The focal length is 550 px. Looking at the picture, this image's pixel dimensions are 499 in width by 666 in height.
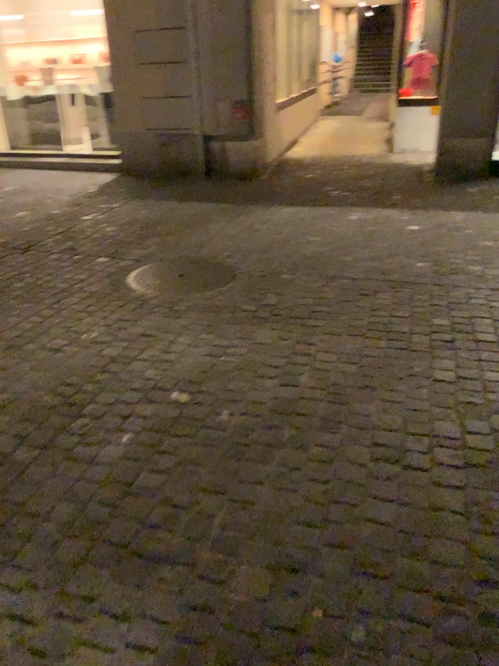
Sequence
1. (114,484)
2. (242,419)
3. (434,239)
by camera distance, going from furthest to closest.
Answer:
1. (434,239)
2. (242,419)
3. (114,484)

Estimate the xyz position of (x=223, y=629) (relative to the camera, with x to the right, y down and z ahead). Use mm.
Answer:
(-62, 756, 1373)

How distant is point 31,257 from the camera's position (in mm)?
4168

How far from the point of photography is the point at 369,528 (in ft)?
5.40

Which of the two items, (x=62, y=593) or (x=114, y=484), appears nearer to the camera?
(x=62, y=593)

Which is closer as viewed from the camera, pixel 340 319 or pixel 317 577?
pixel 317 577

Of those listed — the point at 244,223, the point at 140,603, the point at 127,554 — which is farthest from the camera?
the point at 244,223

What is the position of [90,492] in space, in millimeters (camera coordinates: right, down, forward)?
(-517, 544, 1808)

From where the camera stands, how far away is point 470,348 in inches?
104

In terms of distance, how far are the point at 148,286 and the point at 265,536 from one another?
224 centimetres

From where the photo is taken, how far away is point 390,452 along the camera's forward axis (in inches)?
76.7

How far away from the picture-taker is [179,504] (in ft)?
5.72

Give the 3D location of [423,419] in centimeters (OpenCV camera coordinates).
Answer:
(68, 36, 212)

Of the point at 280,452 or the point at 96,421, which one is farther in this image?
the point at 96,421

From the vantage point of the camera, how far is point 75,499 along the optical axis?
70.0 inches

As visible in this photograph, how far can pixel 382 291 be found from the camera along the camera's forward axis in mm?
3369

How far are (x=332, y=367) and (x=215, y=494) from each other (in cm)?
94

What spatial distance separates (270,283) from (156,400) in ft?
4.90

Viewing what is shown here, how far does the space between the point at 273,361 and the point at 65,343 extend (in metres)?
1.07

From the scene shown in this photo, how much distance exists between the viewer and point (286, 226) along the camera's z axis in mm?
4797

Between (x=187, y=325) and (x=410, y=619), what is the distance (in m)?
1.90

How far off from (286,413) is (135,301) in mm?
1496

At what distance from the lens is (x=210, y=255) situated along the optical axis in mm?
4156
